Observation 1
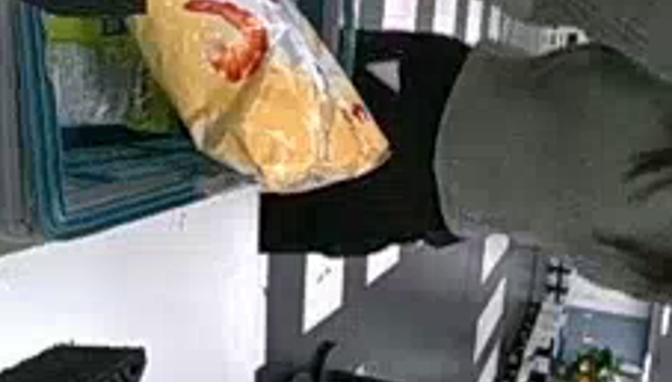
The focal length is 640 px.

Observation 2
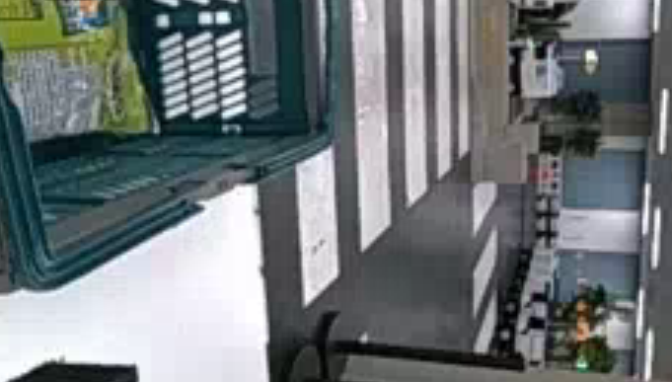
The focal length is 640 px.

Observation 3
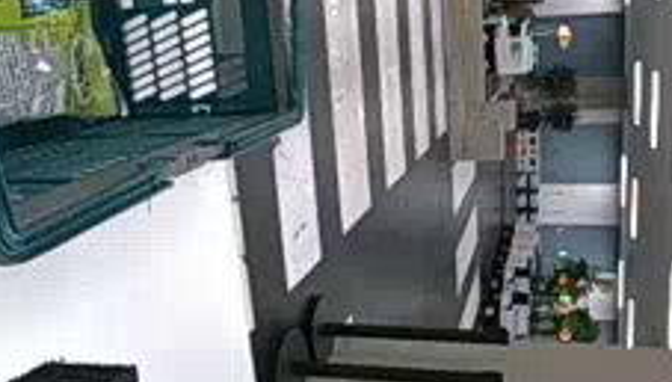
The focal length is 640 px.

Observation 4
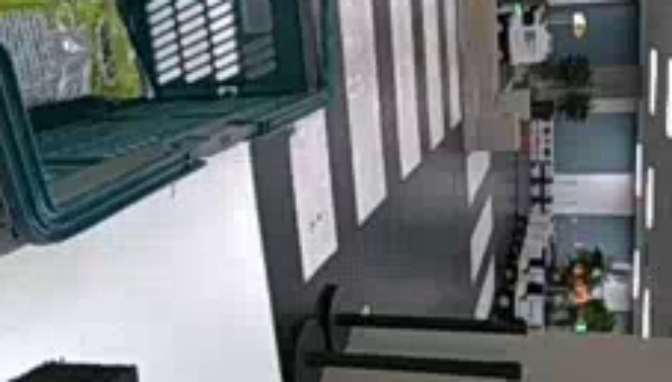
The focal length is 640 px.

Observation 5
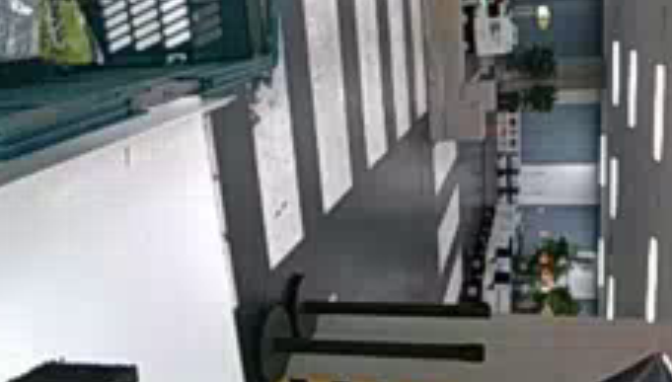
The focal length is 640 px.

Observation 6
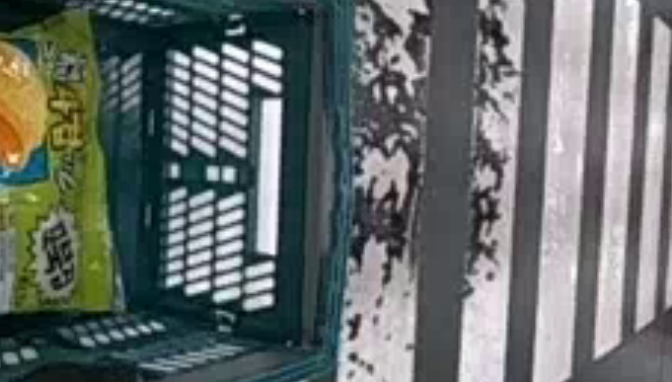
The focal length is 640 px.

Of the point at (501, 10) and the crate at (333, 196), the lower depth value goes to the crate at (333, 196).
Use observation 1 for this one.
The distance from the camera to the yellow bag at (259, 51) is 363 mm.
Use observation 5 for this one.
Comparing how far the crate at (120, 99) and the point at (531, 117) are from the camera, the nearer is the crate at (120, 99).
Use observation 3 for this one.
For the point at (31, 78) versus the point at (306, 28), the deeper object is the point at (306, 28).
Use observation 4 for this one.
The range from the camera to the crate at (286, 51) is 465 mm.
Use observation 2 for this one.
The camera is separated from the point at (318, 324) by 2912 mm.
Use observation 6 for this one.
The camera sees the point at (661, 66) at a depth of 4601 mm.
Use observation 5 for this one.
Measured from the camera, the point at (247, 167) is 2546 mm away.
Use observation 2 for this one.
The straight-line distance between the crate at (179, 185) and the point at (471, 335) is 7253 mm.
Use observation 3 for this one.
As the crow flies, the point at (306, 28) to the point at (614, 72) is 11937 mm.
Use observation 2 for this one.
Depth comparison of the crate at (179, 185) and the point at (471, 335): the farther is the point at (471, 335).
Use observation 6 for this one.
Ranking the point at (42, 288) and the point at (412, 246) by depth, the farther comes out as the point at (412, 246).
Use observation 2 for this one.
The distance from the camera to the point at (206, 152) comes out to 439 mm.
